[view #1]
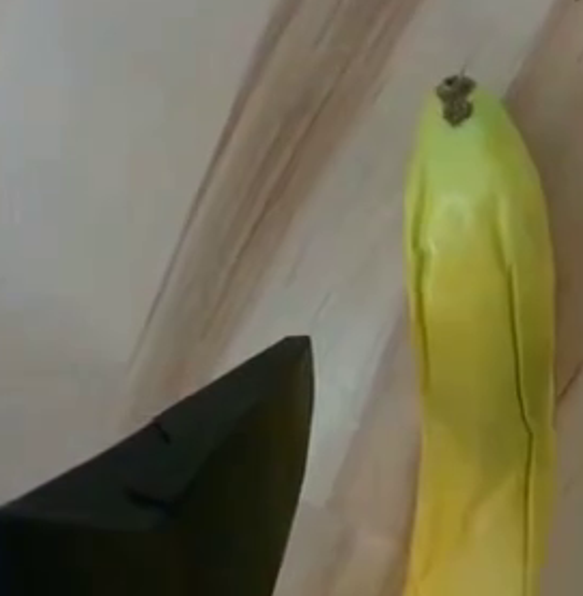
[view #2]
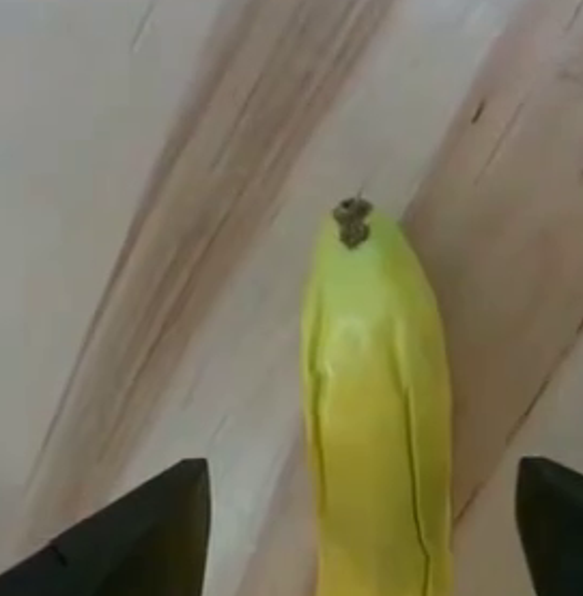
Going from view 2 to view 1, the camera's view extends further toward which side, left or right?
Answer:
left
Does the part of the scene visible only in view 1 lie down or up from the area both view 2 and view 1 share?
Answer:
down
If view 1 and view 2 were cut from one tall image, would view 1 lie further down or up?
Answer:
down
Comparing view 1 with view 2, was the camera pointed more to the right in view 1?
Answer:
no
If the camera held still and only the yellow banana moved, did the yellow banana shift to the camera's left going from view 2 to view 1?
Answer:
no
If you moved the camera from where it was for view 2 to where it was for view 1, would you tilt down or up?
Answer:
down
